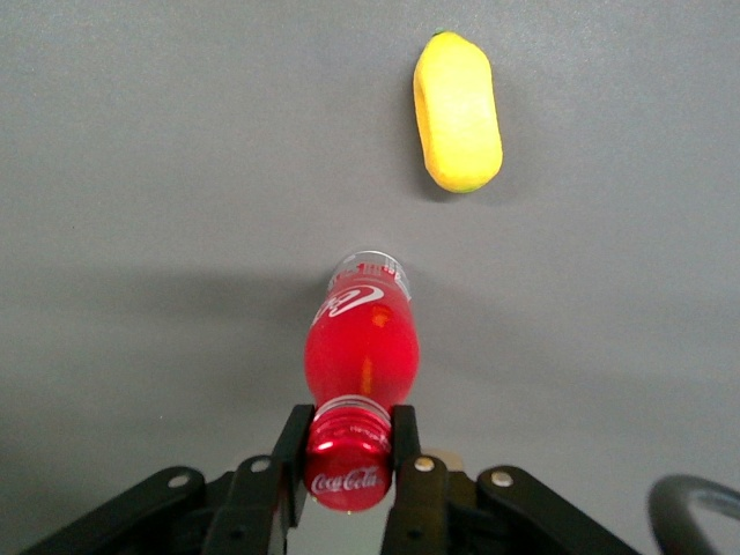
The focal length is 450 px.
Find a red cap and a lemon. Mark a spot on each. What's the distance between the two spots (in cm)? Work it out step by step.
Red cap: pixel (348, 476), depth ≈ 12.2 cm
Lemon: pixel (453, 78), depth ≈ 22.9 cm
Difference in the image plane ≈ 16.5 cm
Depth difference = 22.9 − 12.2 = 10.7 cm
Straight-line distance = √(difference in the image plane² + depth difference²) = √(16.5² + 10.7²) = 19.7 cm
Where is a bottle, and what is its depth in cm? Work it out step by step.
Position in the image: (361, 343)
Edge pixels: (308, 381), (412, 381)
Span in the image = 412 − 308 = 104 px
Actual span ≈ 4.1 cm
Depth = focal length × actual span ÷ span in the image = 450 × 4.1 ÷ 104 = 17.7 cm
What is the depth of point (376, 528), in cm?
36.1
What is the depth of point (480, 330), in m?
0.31
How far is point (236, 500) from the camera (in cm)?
9.4
